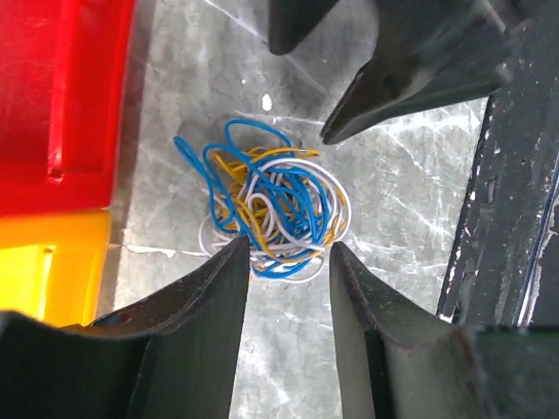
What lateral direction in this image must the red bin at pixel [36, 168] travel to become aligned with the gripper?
right
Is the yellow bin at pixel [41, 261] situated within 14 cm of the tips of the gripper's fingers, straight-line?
Yes
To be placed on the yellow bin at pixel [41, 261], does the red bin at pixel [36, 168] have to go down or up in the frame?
down
